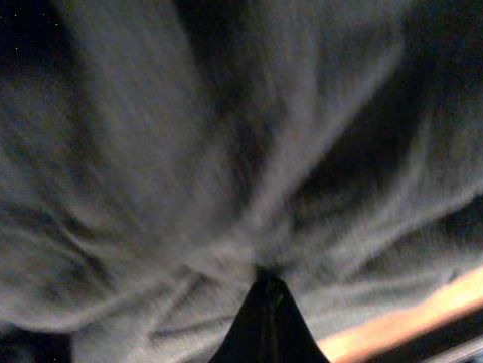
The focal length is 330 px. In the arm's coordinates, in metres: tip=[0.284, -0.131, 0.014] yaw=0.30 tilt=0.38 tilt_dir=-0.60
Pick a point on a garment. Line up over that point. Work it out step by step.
Garment: pixel (337, 142)
Going straight down, the gripper lands at: (263, 273)
Gap right in the image ≈ 0.018 m
Gap up in the image ≈ 0.046 m
Image right, in the arm's axes = (cos(yaw), sin(yaw)) = (cos(0.30), sin(0.30)) = (0.955, 0.296)
Image up, in the arm's axes = (-sin(yaw), cos(yaw)) = (-0.296, 0.955)
Move = gap right × image right + gap up × image up = 0.018 × (0.955, 0.296) + 0.046 × (-0.296, 0.955) = (0.004, 0.049) m
Goal = tip + move = (0.284, -0.131) + (0.004, 0.049) = (0.288, -0.082) m
Distance to move = √(0.004² + 0.049²) = 0.049 m
Lined up before the move (within 0.02 m)? 0.049 ≥ 0.02, so no
